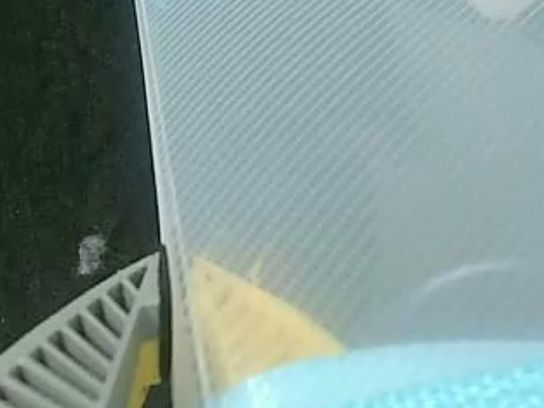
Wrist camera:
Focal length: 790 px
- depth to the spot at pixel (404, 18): 22 cm
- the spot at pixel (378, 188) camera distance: 19 cm
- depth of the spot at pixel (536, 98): 21 cm
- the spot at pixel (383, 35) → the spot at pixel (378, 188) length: 5 cm
